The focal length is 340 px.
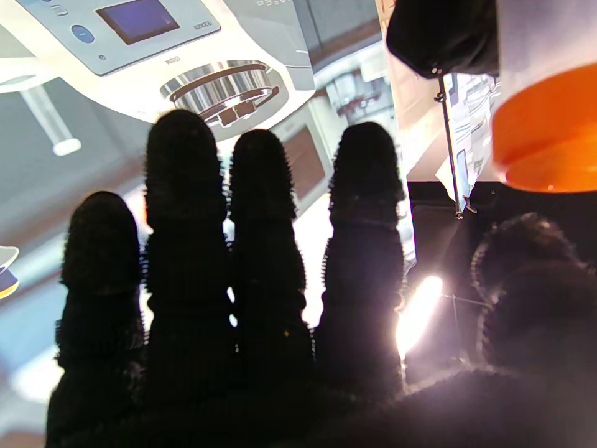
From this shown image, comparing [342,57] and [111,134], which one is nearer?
[111,134]

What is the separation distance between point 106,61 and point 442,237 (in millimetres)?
3374

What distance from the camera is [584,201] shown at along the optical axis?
3.44 metres

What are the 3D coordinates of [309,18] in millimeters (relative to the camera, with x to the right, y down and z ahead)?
(29, -608, 1015)

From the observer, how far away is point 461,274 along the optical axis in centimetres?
321.7

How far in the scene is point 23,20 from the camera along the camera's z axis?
16.92 inches

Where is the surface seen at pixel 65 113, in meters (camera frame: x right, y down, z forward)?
(-0.343, -0.163, 0.467)

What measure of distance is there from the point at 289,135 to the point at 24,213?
631mm

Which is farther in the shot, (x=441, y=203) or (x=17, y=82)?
(x=441, y=203)

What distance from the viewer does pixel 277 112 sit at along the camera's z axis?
2.820 ft

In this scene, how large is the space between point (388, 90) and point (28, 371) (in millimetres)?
1318

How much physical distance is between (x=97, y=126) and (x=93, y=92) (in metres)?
0.05

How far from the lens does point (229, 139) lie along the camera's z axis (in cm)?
71.4

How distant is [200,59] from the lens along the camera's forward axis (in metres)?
0.66

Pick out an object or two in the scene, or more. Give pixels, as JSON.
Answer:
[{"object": "cap", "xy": [579, 125]}]

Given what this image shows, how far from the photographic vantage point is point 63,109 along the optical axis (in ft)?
1.52

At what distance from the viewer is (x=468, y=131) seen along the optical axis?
1.93 meters

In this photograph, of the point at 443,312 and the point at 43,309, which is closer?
the point at 43,309
